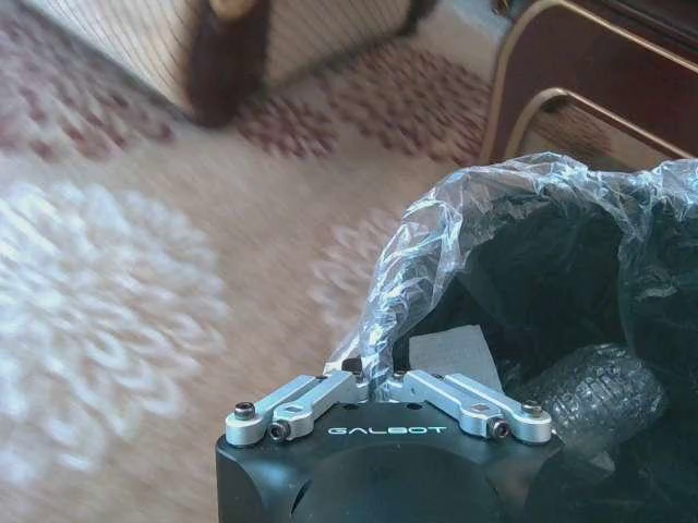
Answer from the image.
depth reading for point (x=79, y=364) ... 0.526 m
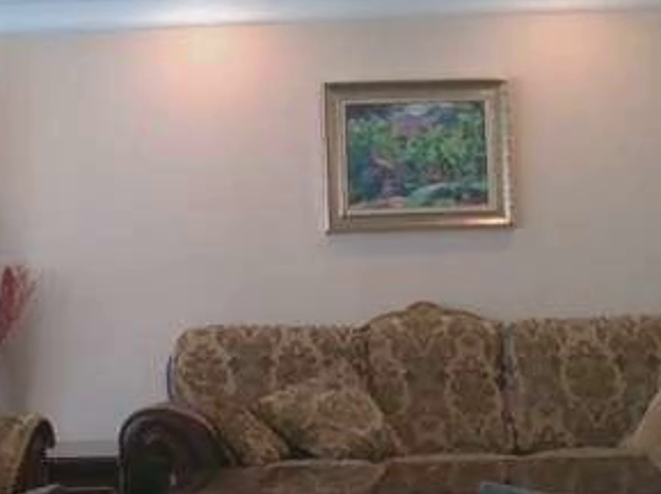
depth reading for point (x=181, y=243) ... 3.791 m
